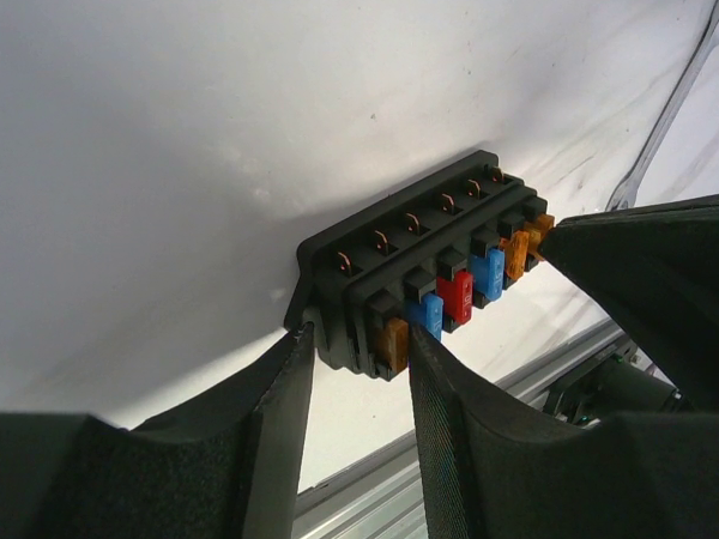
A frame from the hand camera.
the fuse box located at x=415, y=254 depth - 15.2 centimetres
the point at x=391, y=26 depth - 13.8 centimetres
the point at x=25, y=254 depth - 9.8 centimetres
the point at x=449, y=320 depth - 16.1 centimetres
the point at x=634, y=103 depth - 27.5 centimetres
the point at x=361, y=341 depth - 14.5 centimetres
